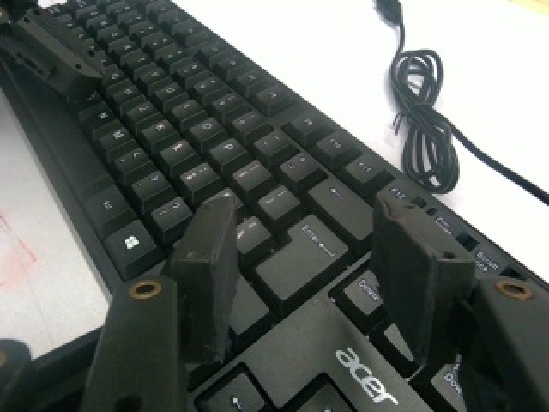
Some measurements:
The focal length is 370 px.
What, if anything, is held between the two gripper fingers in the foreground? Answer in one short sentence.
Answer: Nothing is held between the gripper fingers.
How far from the camera would you say point 282,26 is? Use cm. Roughly is fine. Digits only.
Answer: 28
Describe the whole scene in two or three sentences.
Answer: A black Acer keyboard lies diagonally across a pale surface, with a looped black cable beside it at the upper right. Two dark gripper fingers reach in from the bottom of the view over the keyboard. Another dark mechanical part is visible at the upper left, resting on or hovering over the keys.
Please report the distance between the lens and point 496,273. Use cm. Roughly is fine. Digits only.
Answer: 13
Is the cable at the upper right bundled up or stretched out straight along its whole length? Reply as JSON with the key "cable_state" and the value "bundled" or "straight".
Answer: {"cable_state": "bundled"}
